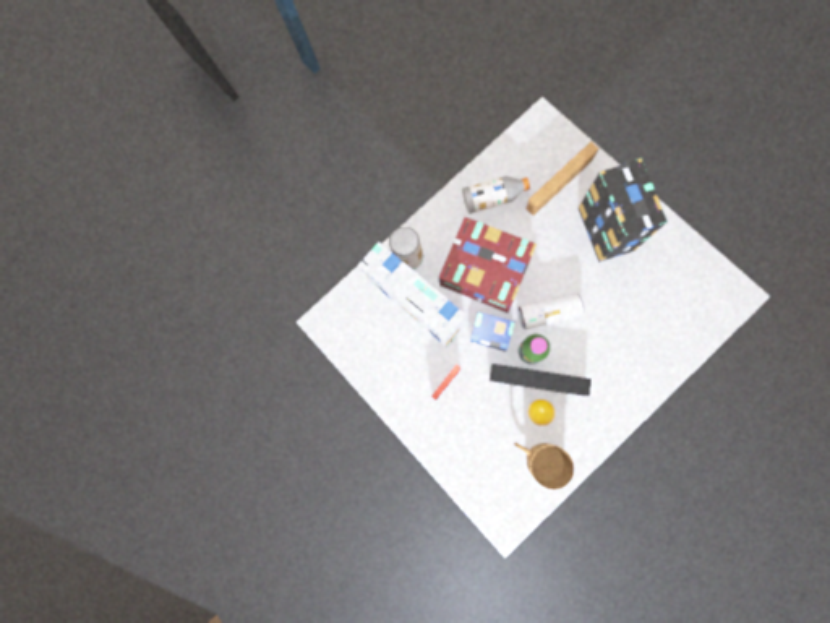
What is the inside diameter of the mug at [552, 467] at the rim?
82 millimetres.
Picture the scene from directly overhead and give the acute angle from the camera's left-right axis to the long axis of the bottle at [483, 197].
15°.
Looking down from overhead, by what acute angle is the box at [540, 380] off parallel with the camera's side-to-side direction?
9°.
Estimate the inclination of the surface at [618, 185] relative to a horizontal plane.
0°.
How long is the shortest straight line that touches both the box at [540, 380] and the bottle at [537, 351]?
15 millimetres.
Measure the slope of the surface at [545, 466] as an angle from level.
0°.
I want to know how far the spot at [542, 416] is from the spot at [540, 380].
73 millimetres.
